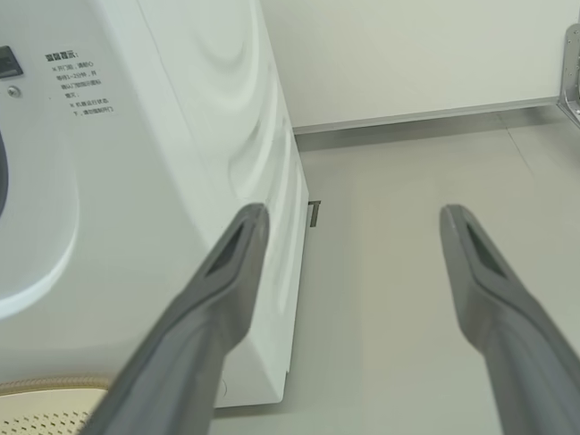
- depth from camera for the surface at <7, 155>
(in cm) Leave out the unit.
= 37.0
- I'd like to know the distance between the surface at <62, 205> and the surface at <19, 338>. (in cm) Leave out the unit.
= 19.1
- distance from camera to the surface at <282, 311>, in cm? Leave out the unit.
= 59.9
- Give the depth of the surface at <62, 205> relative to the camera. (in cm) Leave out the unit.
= 38.8
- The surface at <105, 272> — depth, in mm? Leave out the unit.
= 416
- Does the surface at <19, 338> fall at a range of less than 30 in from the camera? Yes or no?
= yes
